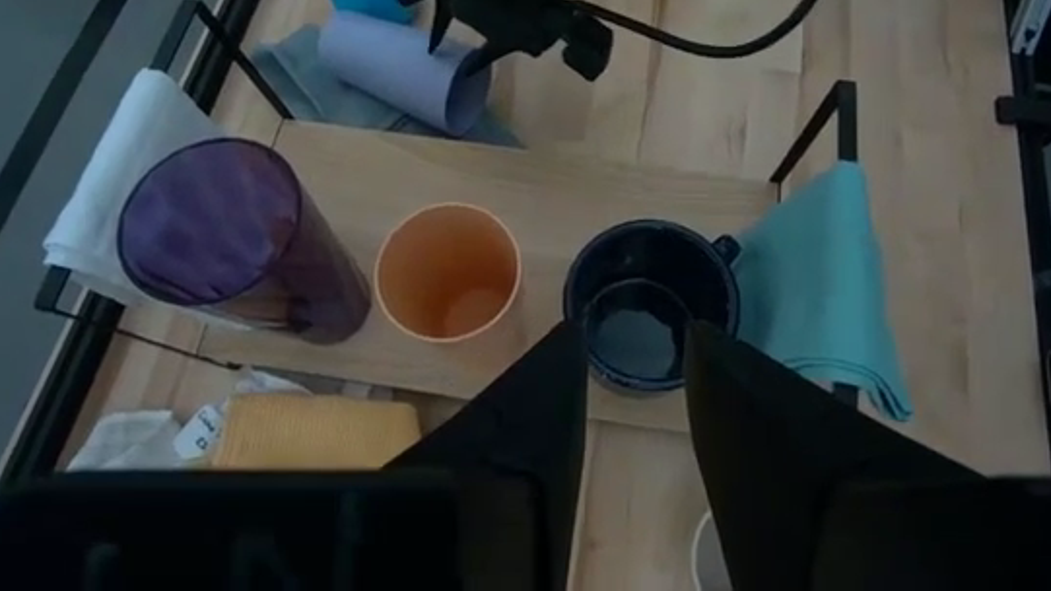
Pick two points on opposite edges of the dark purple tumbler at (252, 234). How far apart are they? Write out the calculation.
Physical size ≈ 8.6 cm
Endpoints: (229, 318), (276, 153)
Size in pixels = √((276 − 229)² + (318 − 153)²) = 172 px
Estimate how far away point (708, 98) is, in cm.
57.3
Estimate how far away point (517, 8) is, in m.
0.39
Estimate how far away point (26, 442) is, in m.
0.44
